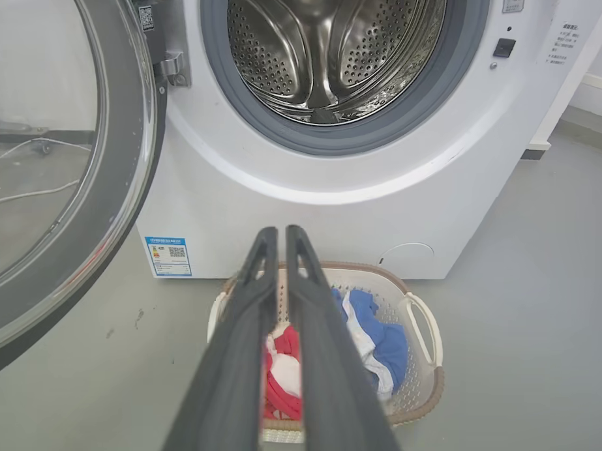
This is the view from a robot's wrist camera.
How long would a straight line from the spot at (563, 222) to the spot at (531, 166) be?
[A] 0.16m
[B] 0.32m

[B]

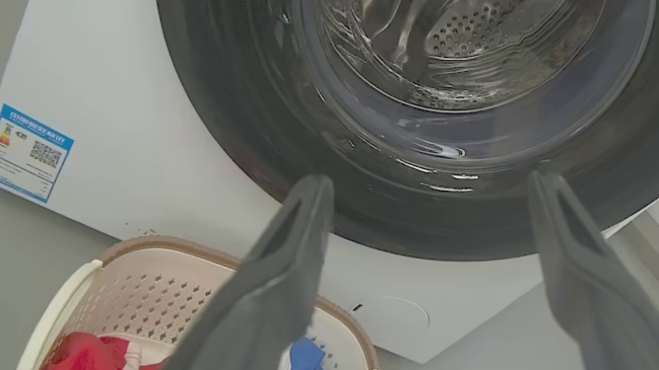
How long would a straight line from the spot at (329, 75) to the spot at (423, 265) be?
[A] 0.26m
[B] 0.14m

[A]

